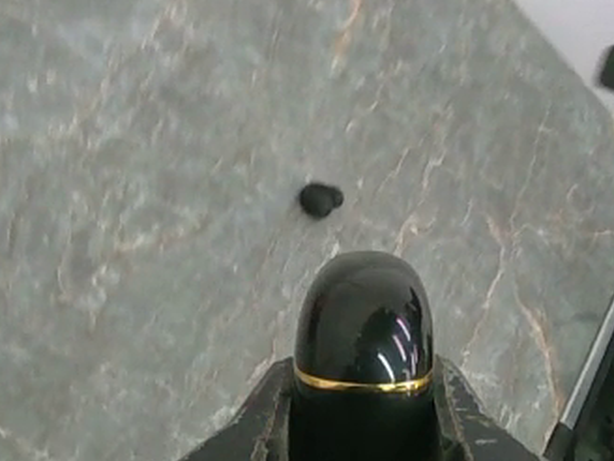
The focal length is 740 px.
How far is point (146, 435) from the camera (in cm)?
31.9
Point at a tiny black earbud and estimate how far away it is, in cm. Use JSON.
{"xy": [362, 413], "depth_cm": 11.3}
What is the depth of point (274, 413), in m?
0.113
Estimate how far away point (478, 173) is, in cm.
52.8
